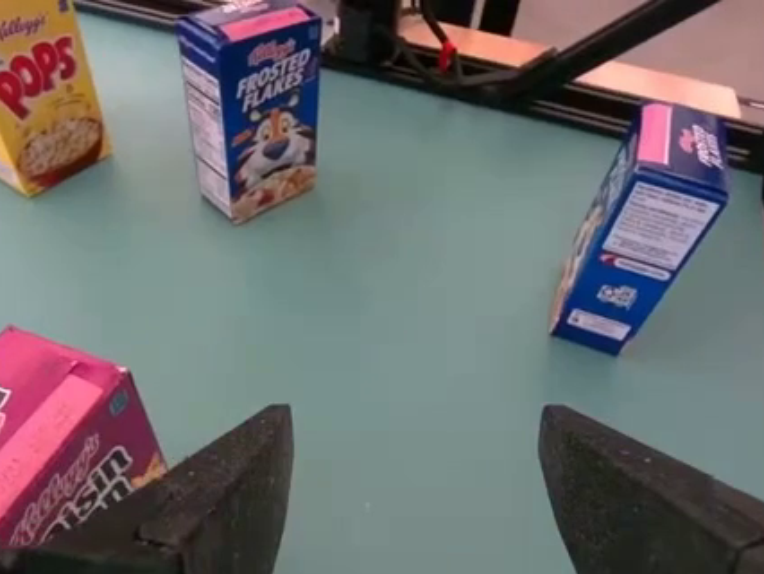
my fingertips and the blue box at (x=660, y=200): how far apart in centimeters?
21.5 centimetres

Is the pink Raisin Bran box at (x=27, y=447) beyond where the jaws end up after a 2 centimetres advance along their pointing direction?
yes

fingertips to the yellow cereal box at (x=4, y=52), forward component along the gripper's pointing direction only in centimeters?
26.5 centimetres

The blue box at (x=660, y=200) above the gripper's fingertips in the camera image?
yes

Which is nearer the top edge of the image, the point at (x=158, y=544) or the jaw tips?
the jaw tips

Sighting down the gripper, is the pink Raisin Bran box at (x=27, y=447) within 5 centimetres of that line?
no

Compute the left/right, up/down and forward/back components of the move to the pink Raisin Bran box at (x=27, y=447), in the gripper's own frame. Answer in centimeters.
9.7 centimetres to the left, then 2.4 centimetres down, then 3.1 centimetres forward

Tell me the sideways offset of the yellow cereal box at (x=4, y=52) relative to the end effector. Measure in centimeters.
21.7 centimetres to the left

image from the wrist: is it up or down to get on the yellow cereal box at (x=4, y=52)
up

